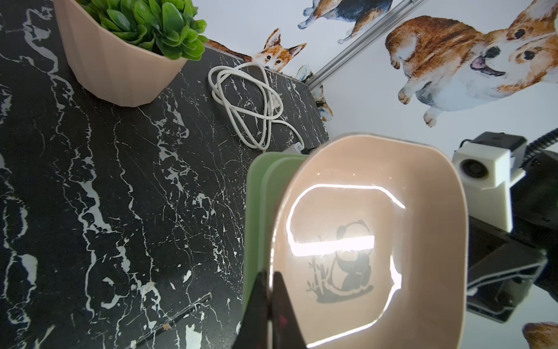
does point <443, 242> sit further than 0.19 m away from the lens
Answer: no
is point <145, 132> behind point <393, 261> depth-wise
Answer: yes
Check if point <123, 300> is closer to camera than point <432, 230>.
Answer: no
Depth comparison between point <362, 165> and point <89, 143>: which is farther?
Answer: point <89, 143>
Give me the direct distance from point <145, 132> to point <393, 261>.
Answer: 0.336 m
